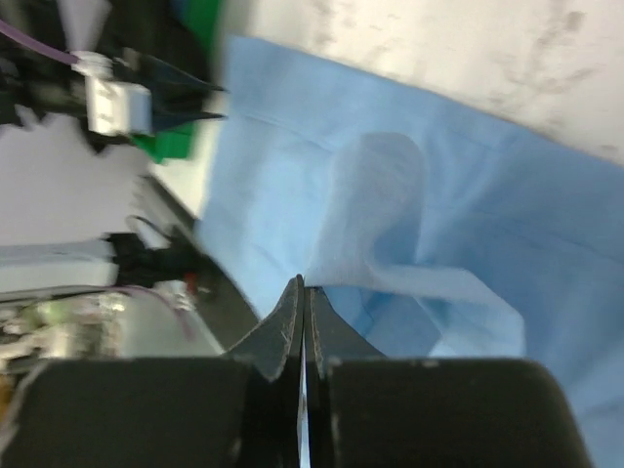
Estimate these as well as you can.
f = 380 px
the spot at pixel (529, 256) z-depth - 29.4 centimeters
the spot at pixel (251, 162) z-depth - 56.0 centimeters
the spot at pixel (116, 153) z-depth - 84.0 centimeters
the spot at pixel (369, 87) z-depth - 40.0 centimeters
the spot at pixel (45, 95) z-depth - 38.5 centimeters
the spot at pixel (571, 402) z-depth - 27.1 centimeters
